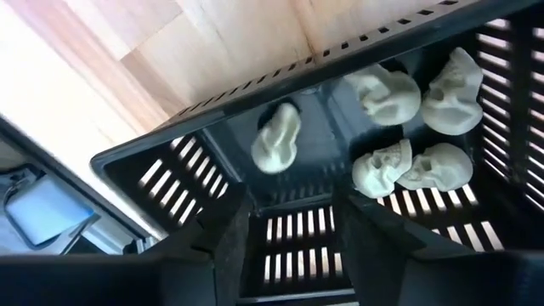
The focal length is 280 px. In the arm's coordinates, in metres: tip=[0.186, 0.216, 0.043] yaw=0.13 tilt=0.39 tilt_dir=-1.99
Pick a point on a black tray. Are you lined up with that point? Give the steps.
Black tray: pixel (171, 161)
Spot straight below the gripper: (308, 134)
Error right in the picture: about -0.060 m
Error up in the picture: about -0.001 m
Picture right, in the arm's axes = (cos(yaw), sin(yaw)) = (cos(0.13), sin(0.13)) = (0.992, 0.130)
Picture up, in the arm's axes = (-sin(yaw), cos(yaw)) = (-0.130, 0.992)
Move = error right * picture right + error up * picture up = -0.060 * (0.992, 0.130) + (-0.001) * (-0.130, 0.992) = (-0.059, -0.009) m
Target = tip + move = (0.186, 0.216) + (-0.059, -0.009) = (0.127, 0.207) m
Distance to move = sqrt((-0.059)^2 + (-0.009)^2) = 0.060 m
Lined up (within 0.02 m)? 0.060 >= 0.02, so no
